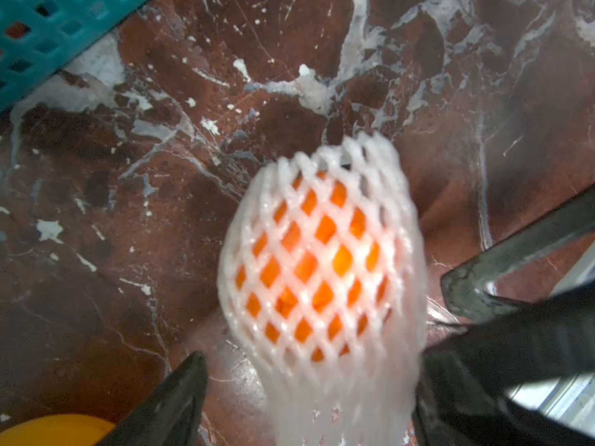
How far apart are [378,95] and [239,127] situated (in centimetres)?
7.2

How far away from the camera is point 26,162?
10.9 cm

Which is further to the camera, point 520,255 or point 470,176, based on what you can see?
point 470,176

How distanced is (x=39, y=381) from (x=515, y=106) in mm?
273

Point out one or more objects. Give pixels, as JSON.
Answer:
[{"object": "net", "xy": [320, 247]}]

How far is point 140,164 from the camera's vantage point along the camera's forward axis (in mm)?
115

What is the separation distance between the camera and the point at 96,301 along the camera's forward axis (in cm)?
11.7

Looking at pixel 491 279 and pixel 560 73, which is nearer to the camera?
pixel 491 279

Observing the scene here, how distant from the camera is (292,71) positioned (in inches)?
4.72

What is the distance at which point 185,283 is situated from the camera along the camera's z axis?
0.12 m

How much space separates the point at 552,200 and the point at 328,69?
152mm

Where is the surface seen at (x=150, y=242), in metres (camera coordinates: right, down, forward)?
(-0.068, 0.009, 0.118)

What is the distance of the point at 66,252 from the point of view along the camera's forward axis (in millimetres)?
114

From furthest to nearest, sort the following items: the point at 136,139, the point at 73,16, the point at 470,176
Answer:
the point at 470,176, the point at 136,139, the point at 73,16

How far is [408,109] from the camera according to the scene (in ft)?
0.42

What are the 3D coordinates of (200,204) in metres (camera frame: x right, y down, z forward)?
(-0.045, -0.008, 0.120)

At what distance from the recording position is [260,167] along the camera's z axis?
4.79 inches

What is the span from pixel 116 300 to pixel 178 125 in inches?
3.18
